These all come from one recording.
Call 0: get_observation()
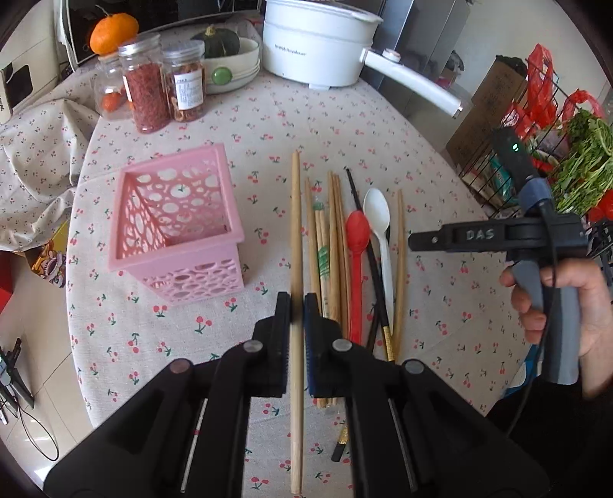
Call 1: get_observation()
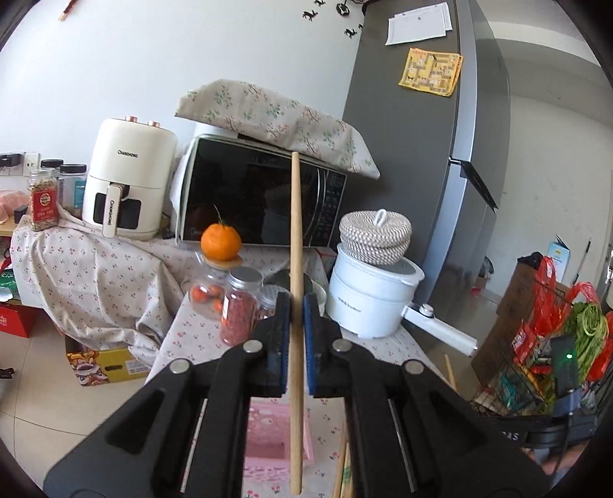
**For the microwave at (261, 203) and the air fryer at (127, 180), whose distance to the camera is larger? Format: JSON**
{"value": "microwave"}

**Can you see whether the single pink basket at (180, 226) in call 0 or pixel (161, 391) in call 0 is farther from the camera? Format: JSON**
{"value": "single pink basket at (180, 226) in call 0"}

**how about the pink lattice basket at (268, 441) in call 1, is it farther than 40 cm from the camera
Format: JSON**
{"value": false}

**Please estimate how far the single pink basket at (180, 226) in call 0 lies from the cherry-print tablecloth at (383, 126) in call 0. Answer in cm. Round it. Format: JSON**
{"value_cm": 36}

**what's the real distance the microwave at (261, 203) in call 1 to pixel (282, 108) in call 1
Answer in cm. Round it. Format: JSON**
{"value_cm": 25}

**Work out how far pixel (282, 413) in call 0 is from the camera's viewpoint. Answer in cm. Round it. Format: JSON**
{"value_cm": 15}

